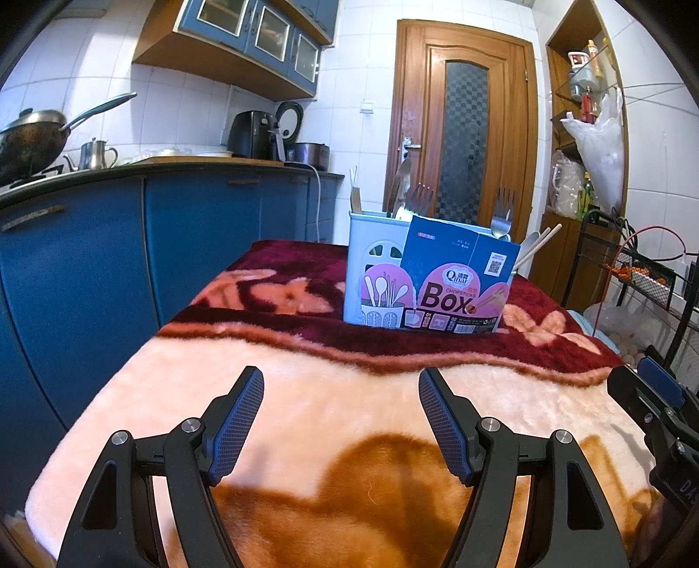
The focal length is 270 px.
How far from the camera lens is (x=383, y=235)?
0.787ft

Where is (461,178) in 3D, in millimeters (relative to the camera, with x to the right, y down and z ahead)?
(653, -671, 1287)

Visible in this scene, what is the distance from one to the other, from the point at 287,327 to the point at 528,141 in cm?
163.8

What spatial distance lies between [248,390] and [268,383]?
0.092 m

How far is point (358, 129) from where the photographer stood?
1371mm

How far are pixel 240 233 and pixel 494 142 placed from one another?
138.2 centimetres

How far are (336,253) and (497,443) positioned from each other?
471 millimetres

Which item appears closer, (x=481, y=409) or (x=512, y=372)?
(x=481, y=409)

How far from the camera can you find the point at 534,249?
0.237 meters

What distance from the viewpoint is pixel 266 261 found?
0.430 metres

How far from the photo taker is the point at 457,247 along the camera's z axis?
8.93 inches

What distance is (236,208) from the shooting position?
0.776m

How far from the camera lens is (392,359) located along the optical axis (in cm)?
22.0

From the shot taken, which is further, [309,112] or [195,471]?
[309,112]

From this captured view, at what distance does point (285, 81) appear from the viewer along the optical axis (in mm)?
1056

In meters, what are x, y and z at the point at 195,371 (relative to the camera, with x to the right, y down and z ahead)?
(-0.115, 0.056, 0.182)

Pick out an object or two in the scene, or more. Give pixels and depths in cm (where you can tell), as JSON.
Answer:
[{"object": "pale blue utensil holder", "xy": [371, 271], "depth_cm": 25.1}, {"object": "wooden door", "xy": [462, 130], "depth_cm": 117.6}, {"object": "plush blanket", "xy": [305, 411], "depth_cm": 16.3}, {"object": "wok", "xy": [31, 140]}]
